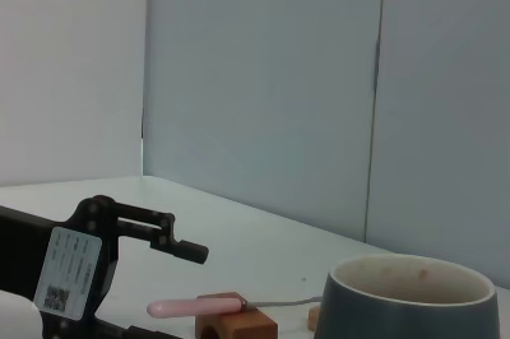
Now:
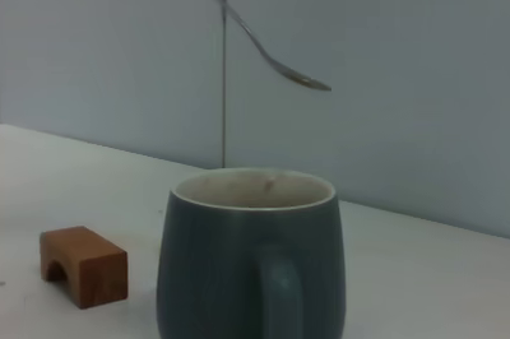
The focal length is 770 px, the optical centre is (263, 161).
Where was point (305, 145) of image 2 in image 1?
[452, 224]
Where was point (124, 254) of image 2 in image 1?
[275, 325]
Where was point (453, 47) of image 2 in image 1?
out of view
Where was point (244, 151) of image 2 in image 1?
[388, 223]
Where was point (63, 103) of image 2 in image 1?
[214, 162]
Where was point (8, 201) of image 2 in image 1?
[163, 257]
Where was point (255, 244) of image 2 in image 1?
[413, 338]
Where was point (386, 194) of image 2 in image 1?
out of view
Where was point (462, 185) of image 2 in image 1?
out of view
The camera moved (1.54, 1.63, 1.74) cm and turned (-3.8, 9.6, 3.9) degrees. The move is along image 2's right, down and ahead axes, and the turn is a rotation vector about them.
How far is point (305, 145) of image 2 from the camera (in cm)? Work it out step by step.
In image 1: (452, 224)
Lens distortion: small
With the camera's turn undone = (452, 224) rotated by (3.8, -9.6, -3.9) degrees = (321, 163)
Shift in y = 163 - 145 = 18 px
Pixels from centre = 163 - 161 = 2 px
Depth = (focal length * move down - pixels from centre * move ahead) / shift = (770 * 1.63 - 2 * 1.74) / 18 = (1255.1 - 3.48) / 18 = 1251.62 / 18 = 69.5 cm
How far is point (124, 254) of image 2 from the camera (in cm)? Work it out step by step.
In image 1: (275, 325)
Lens distortion: small
With the camera's turn undone = (275, 325) rotated by (3.8, -9.6, -3.9) degrees = (155, 277)
Shift in x = 155 - 124 = 31 px
Pixels from centre = 155 - 263 = -108 px
Depth = (focal length * move right - pixels from centre * move ahead) / shift = (770 * 1.54 - (-108) * 1.74) / 31 = (1185.8 - (-187.92)) / 31 = 1373.72 / 31 = 44.3 cm
